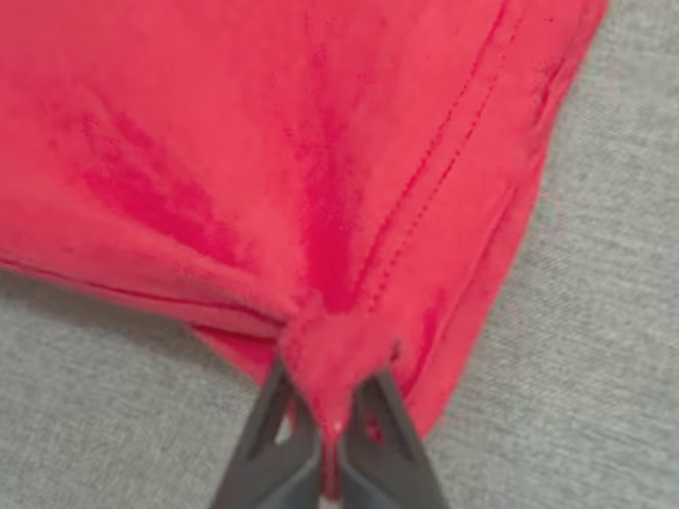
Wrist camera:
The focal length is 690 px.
Which is more close to camera, the spot at (456, 6) or the spot at (596, 409)?
Answer: The spot at (596, 409)
From where this photo was taken, how far away is the spot at (87, 40)?
Answer: Roughly 17.6 centimeters
Where along the depth axis is the spot at (363, 110), counting from the camera?
Answer: Roughly 15.6 centimeters
Camera distance of the spot at (444, 149)?
Answer: Roughly 14.8 centimeters
distance from the spot at (494, 339) to the spot at (610, 211)?
Answer: Roughly 3.8 centimeters
Not the pixel distance, the real one: how far is the spot at (87, 40) from the spot at (456, 6)?
Answer: Roughly 9.2 centimeters
